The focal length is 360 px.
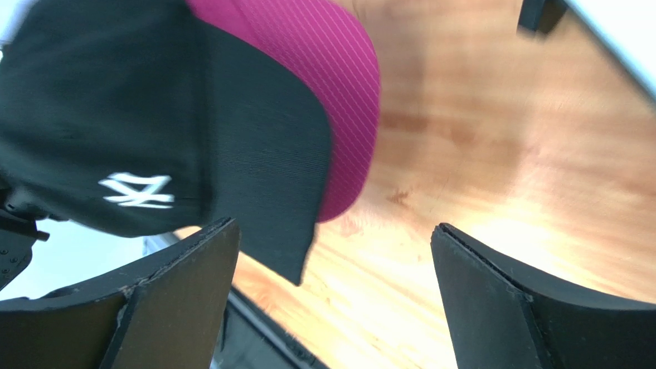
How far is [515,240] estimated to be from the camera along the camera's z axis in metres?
0.24

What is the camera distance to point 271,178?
21.8 cm

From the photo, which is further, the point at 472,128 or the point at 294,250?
the point at 472,128

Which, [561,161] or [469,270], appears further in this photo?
[561,161]

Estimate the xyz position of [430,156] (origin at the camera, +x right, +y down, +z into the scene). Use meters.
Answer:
(0.082, -0.022, 0.286)

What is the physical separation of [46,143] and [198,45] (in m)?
0.10

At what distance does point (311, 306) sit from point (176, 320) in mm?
326

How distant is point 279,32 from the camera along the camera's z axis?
0.23m

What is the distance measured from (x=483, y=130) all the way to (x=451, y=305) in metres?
0.17

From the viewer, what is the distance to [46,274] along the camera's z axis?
0.73 metres

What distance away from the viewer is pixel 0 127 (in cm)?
19.7

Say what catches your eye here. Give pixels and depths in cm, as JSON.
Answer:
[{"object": "magenta fabric cap", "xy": [316, 56], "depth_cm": 23.6}]

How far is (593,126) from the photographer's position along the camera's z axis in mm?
205

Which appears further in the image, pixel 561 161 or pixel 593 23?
pixel 561 161

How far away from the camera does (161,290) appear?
0.286ft

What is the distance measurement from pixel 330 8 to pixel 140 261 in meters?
0.22

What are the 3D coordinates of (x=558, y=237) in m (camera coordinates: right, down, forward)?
(0.144, 0.033, 0.220)

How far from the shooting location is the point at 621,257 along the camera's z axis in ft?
0.65
